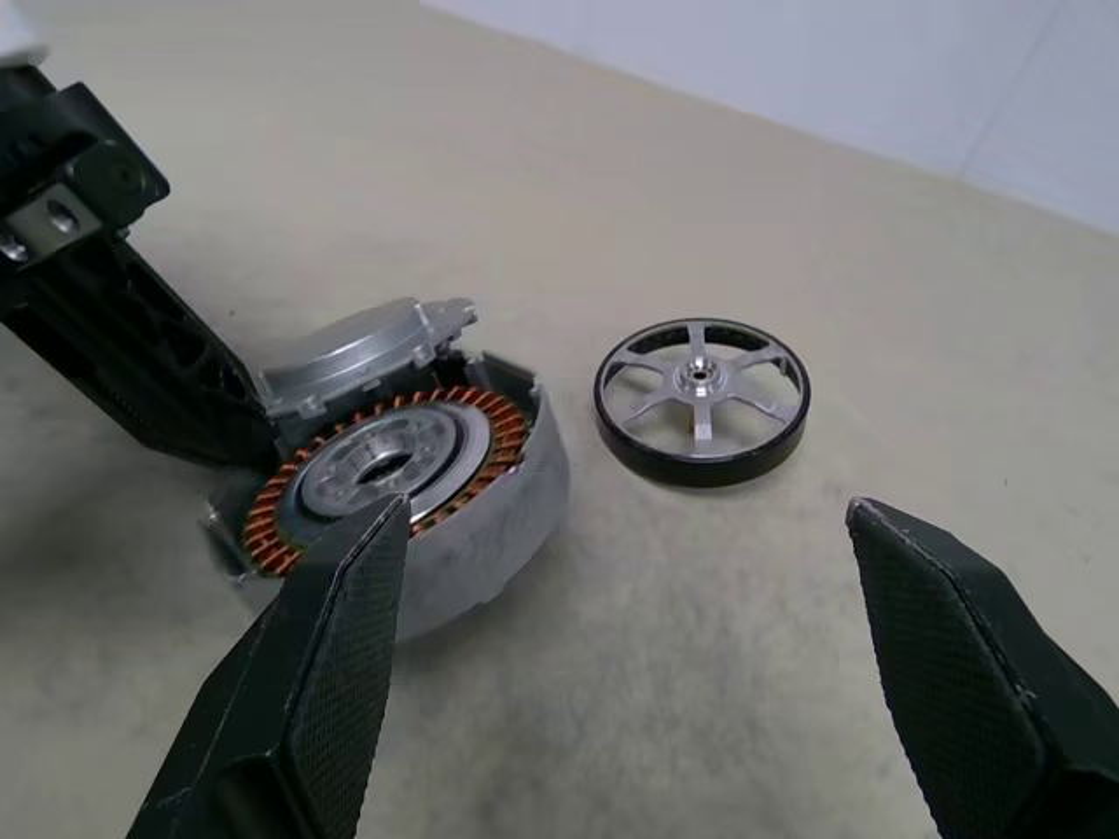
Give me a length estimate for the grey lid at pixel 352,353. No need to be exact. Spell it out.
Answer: sixty-seven millimetres
